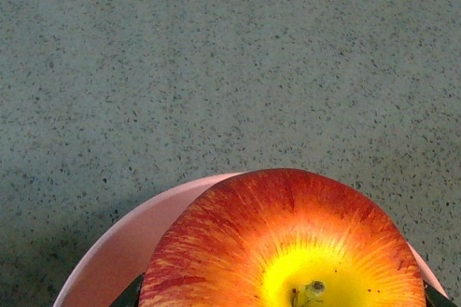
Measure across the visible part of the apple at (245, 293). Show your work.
True span ~ 6.0 cm
Endpoints: (140, 293), (424, 293)
Span in pixels = 424 - 140 = 284 px
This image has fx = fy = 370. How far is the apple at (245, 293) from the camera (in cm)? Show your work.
Depth = focal length * true span / span in pixels = 370 * 6.0 / 284 = 7.8 cm
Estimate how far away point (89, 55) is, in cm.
23.5
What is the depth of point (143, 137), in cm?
21.0
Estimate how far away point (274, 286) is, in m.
0.074
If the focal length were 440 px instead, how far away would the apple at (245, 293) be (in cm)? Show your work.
Depth = focal length * true span / span in pixels = 440 * 6.0 / 284 = 9.3 cm
